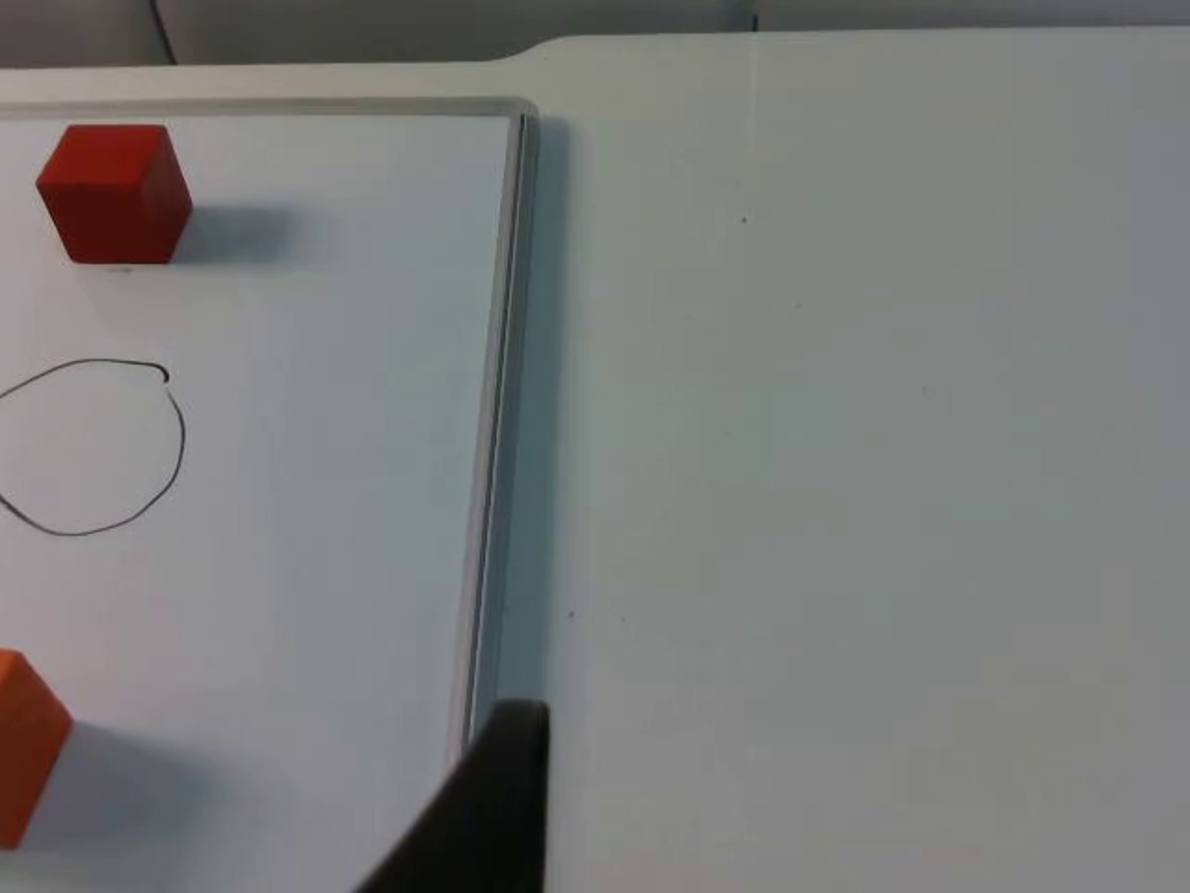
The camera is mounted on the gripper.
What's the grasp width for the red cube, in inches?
approx. 2.8 in
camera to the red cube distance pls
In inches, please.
approx. 21.4 in
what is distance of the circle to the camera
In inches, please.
approx. 19.6 in
